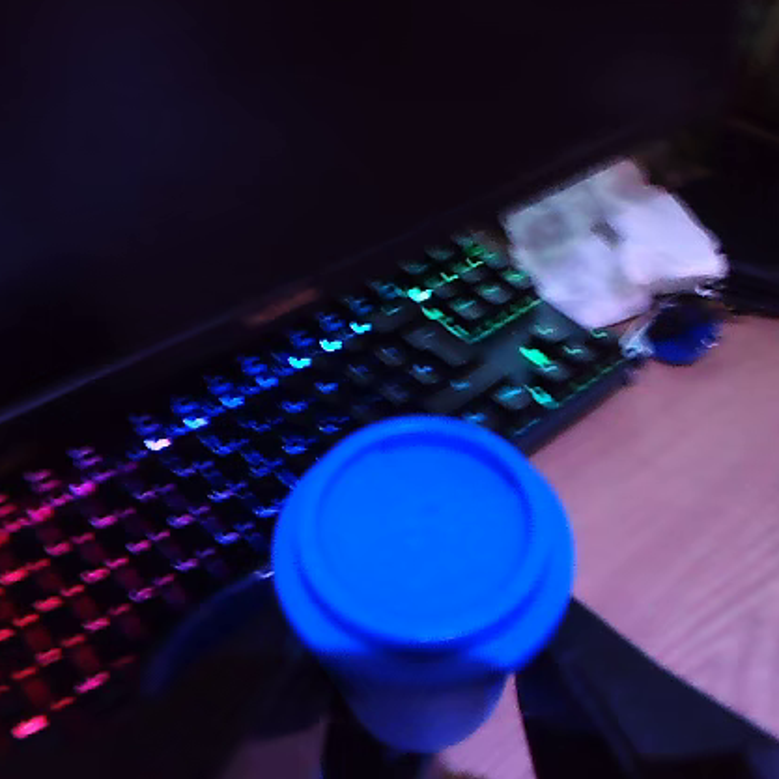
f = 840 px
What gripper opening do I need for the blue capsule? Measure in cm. 3.4 cm
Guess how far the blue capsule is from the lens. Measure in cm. 9.6 cm
